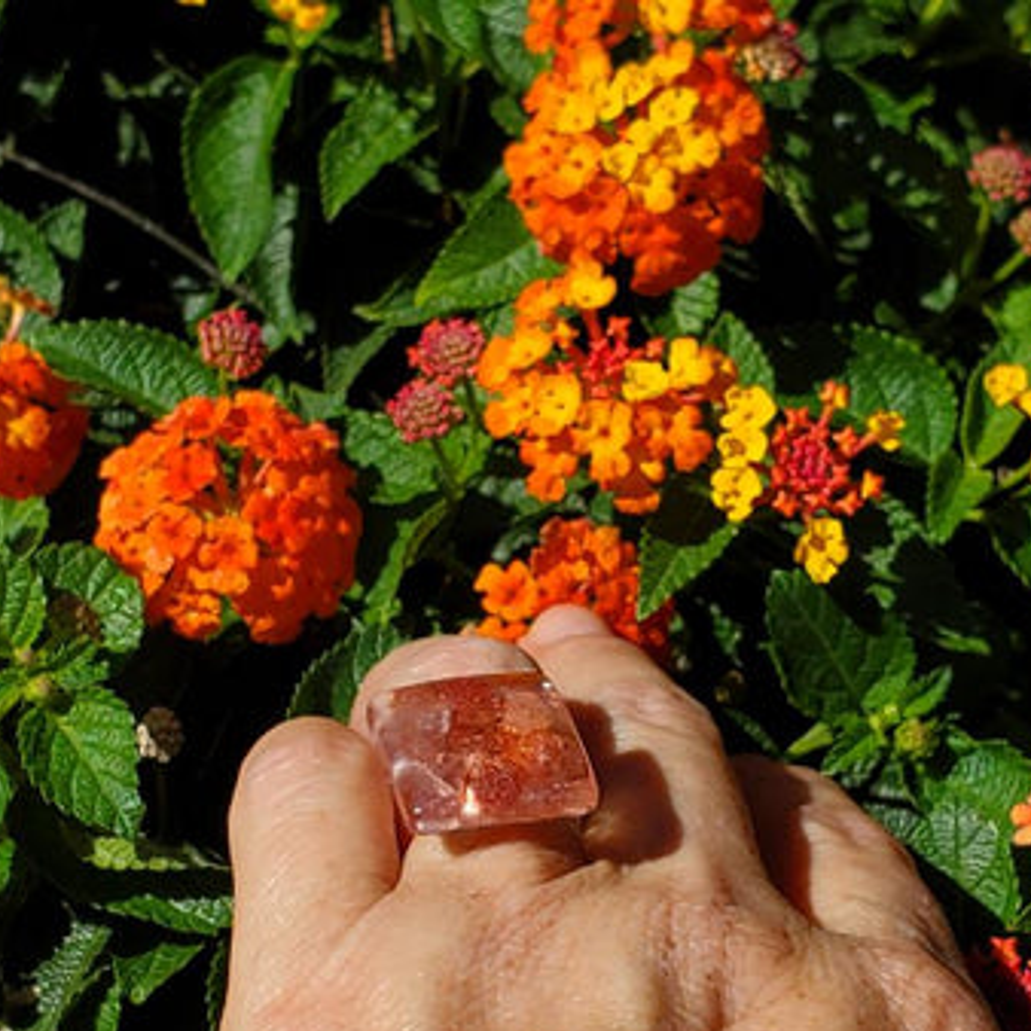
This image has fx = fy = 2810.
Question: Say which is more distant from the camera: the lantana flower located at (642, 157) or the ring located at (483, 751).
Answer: lantana flower

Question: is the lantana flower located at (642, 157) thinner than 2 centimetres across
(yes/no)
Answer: No

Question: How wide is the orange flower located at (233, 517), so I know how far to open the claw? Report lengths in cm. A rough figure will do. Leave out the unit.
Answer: 3

